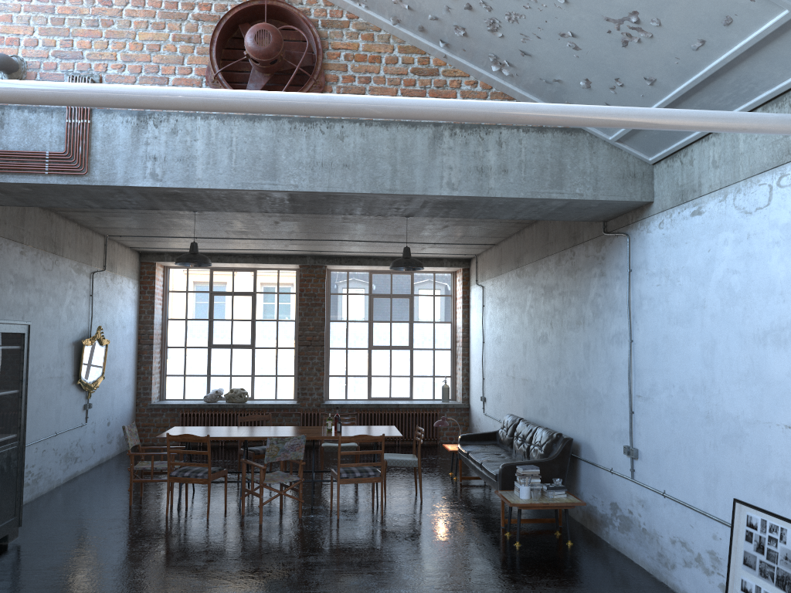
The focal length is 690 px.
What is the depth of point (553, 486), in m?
7.45
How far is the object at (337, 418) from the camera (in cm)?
933.4
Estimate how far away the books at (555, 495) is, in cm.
746.0
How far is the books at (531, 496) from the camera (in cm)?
747.9
